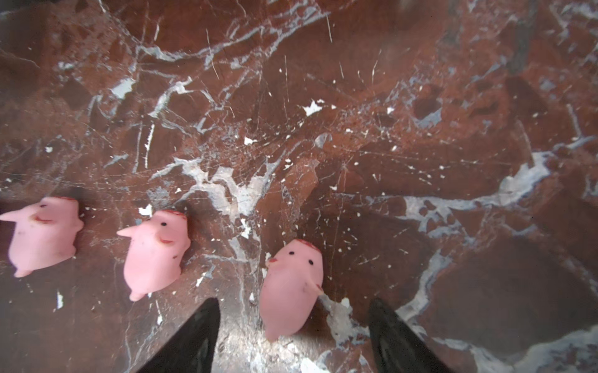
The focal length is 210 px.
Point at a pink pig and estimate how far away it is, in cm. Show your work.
Location: (291, 289)
Opposite edges: (261, 290), (322, 290)
Span in pixels = 322 - 261 = 61 px
Physical span ~ 3.3 cm
Distance from the camera = focal length * physical span / span in pixels = 210 * 3.3 / 61 = 11.4 cm
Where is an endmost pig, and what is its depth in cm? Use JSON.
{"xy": [48, 223], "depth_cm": 13.7}
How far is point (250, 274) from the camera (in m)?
0.138
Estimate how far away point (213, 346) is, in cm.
9.0
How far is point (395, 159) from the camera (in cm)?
13.6
